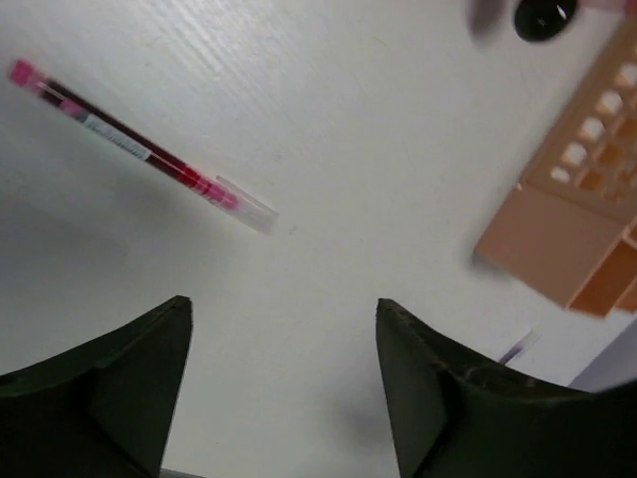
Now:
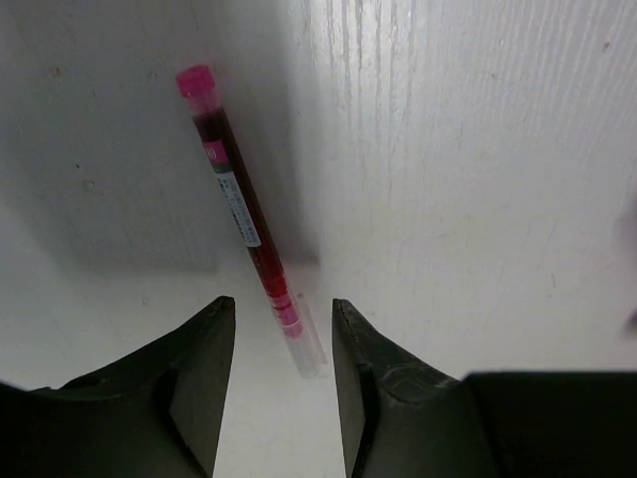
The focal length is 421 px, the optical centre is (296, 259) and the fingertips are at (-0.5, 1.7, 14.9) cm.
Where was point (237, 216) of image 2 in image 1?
[121, 142]
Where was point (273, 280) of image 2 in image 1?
[182, 173]
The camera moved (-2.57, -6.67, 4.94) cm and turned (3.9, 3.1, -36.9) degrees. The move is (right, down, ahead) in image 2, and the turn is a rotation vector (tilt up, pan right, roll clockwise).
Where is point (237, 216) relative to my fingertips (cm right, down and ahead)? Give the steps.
In image 1: (121, 142)
Lens distortion: small
With the camera's turn undone = (121, 142) rotated by (-3.9, -3.1, 36.9) degrees = (197, 81)
Shift in y = 81 - 216 = -135 px
Pixels from centre = 81 - 259 = -178 px
Depth = (focal length × move down - pixels from centre × move ahead) / shift = (421 × (-6.67) - (-178) × 4.94) / (-135) = (-2808.07 - (-879.32)) / (-135) = -1928.75 / (-135) = 14.3 cm
Right of the camera = (x - centre x) × depth / focal length = (237 - 296) × 14.3 / 421 = -2.0 cm
Down from the camera = (y - centre y) × depth / focal length = (216 - 259) × 14.3 / 421 = -1.5 cm
Offset = (right, down, depth) - fingertips = (-2.0, -1.5, 14.3) - (-0.5, 1.7, 14.9) = (-1.5, -3.2, -0.6) cm
If I closed now, would that point be between the fingertips? no
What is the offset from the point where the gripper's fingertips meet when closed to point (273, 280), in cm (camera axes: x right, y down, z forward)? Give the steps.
In image 1: (182, 173)
Lens distortion: small
With the camera's turn undone = (182, 173) rotated by (-3.9, -3.1, 36.9) degrees = (227, 142)
Shift in y = 142 - 280 = -138 px
Pixels from centre = 142 - 259 = -117 px
Depth = (focal length × move down - pixels from centre × move ahead) / shift = (421 × (-6.67) - (-117) × 4.94) / (-138) = (-2808.07 - (-577.98)) / (-138) = -2230.09 / (-138) = 16.2 cm
Right of the camera = (x - centre x) × depth / focal length = (273 - 296) × 16.2 / 421 = -0.9 cm
Down from the camera = (y - centre y) × depth / focal length = (280 - 259) × 16.2 / 421 = 0.8 cm
Offset = (right, down, depth) - fingertips = (-0.9, 0.8, 16.2) - (-0.5, 1.7, 14.9) = (-0.4, -0.9, 1.3) cm
If I closed now, would that point be between the fingertips? maybe
